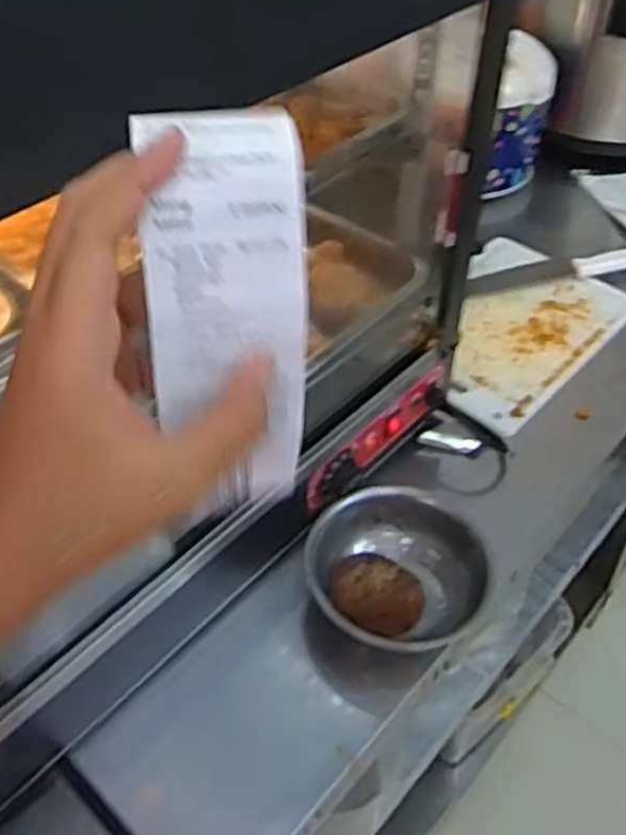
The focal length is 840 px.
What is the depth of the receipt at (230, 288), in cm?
30.1
